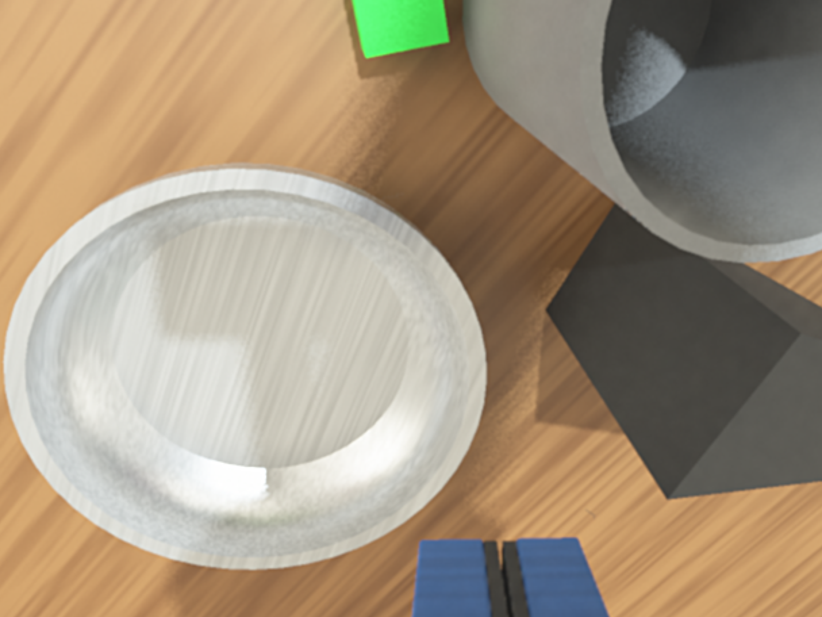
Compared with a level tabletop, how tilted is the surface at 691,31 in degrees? 0
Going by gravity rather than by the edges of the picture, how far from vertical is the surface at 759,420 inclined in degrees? 62
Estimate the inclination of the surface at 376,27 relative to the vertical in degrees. 90
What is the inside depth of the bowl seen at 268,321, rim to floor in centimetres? 2.2
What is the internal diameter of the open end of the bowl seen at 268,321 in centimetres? 10.9
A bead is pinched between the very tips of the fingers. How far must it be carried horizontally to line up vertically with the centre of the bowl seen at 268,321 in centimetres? 4.5
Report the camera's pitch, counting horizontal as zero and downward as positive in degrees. 63
